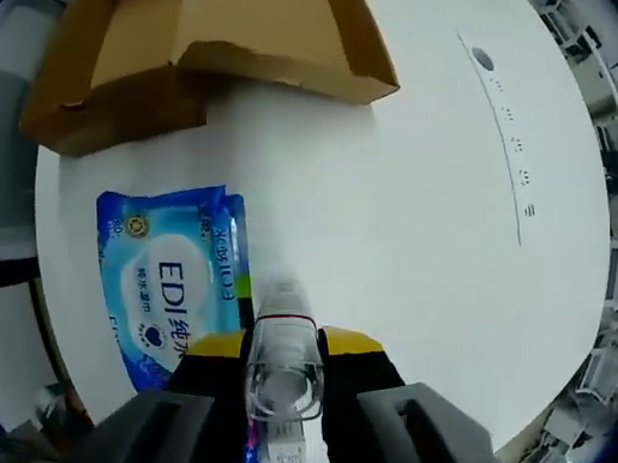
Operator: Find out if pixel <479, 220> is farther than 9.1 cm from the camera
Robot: yep
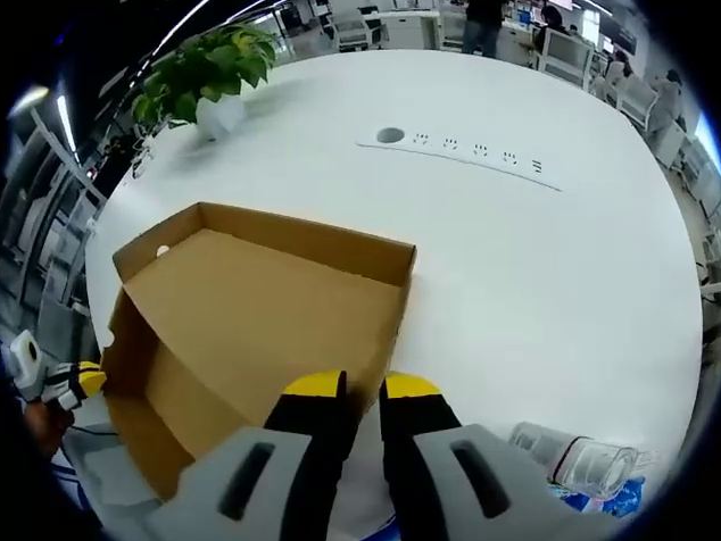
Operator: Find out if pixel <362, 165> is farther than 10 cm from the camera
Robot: yep
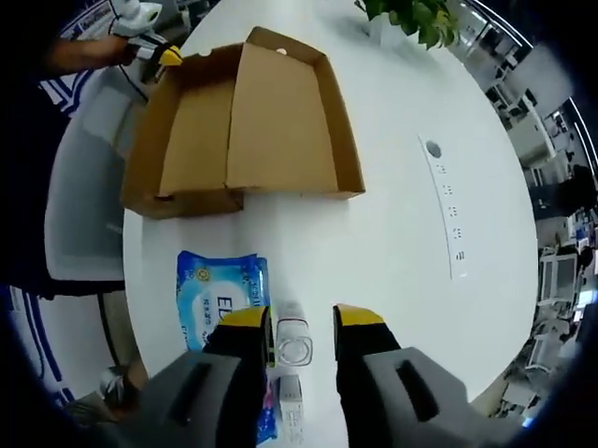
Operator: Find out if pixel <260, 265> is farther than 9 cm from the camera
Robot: yep
